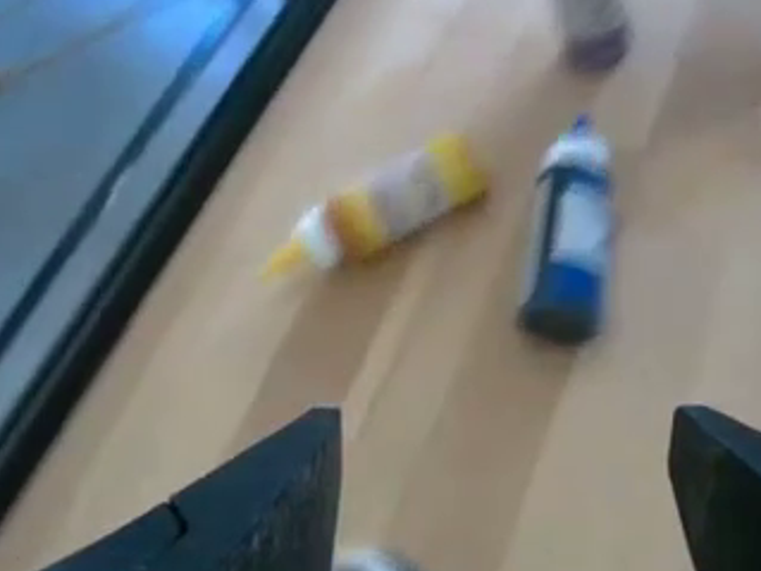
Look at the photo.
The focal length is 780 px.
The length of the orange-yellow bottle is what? Probably 11.8cm.
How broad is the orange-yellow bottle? My estimate is 3.4cm.
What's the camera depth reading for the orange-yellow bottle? Approximately 37.6cm.
